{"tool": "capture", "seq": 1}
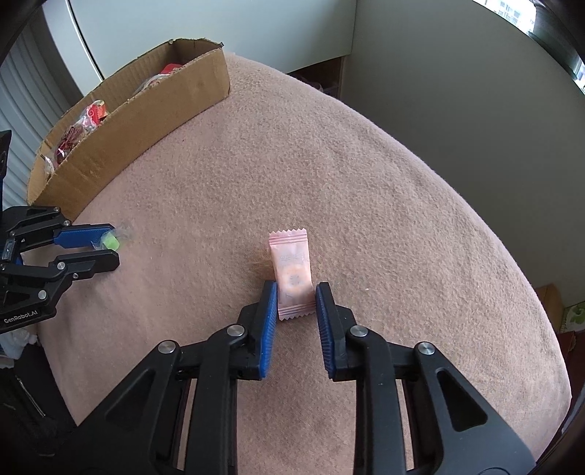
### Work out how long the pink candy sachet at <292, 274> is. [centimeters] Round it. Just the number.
5

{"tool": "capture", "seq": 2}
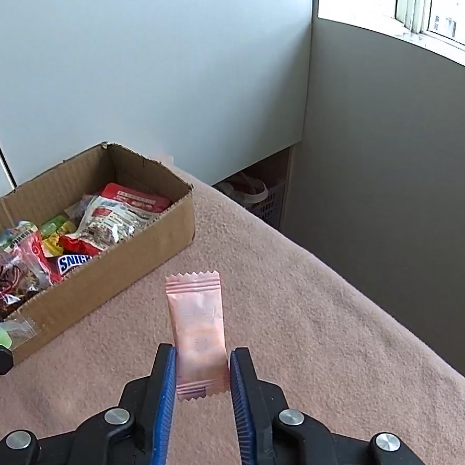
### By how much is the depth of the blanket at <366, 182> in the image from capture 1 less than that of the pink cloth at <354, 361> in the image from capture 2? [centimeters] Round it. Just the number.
8

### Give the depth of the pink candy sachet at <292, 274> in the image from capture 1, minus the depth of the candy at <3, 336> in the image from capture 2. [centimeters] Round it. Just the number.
-4

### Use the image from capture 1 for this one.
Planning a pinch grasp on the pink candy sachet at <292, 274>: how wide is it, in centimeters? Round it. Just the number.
2

